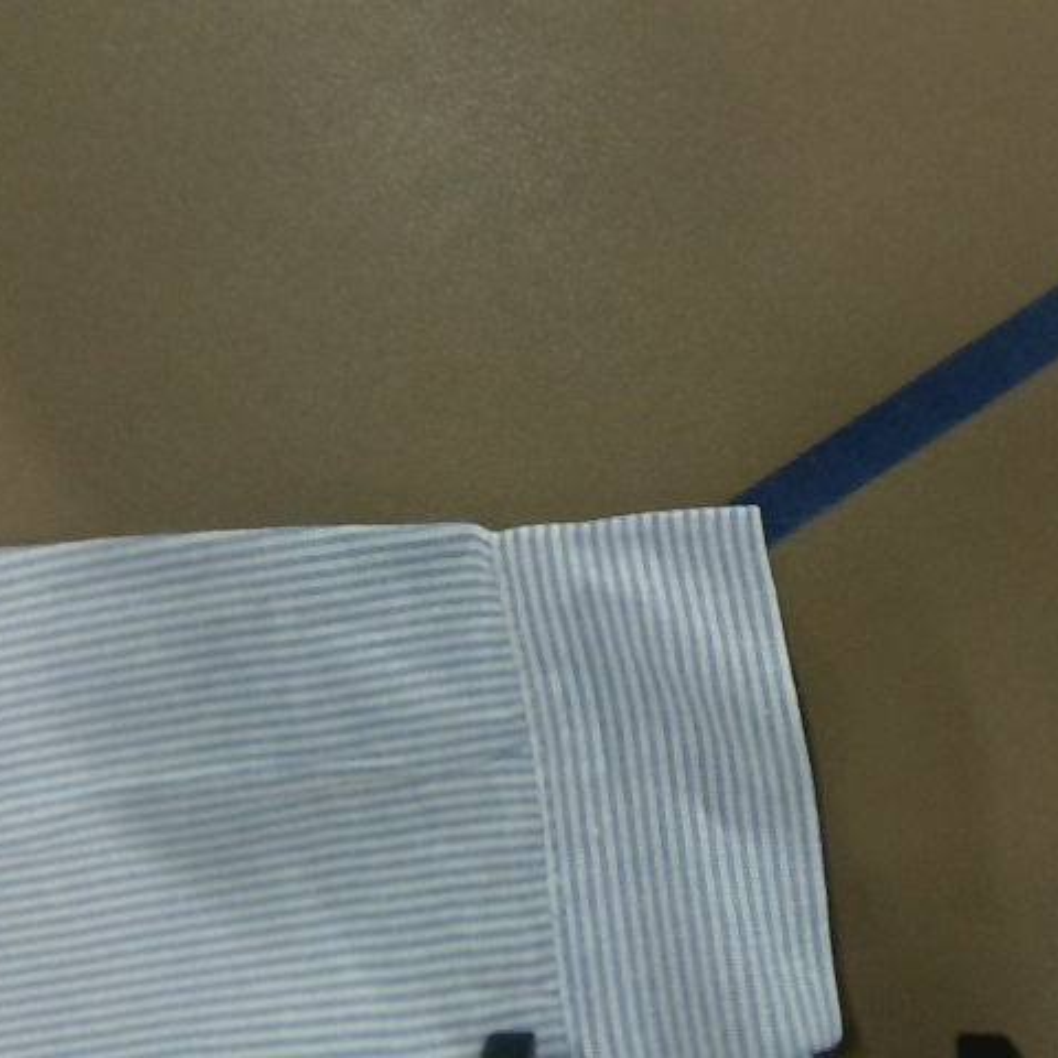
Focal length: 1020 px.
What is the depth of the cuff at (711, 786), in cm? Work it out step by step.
Physical size ≈ 4.3 cm
Endpoints: (550, 809), (812, 772)
Apparent size = sqrt((812 - 550)^2 + (809 - 772)^2) = 265 px
Distance from the camera = focal length * physical size / apparent size = 1020 * 4.3 / 265 = 16.6 cm
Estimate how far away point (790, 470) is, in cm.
16.7
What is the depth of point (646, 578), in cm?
16.5
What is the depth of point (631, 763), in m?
0.17
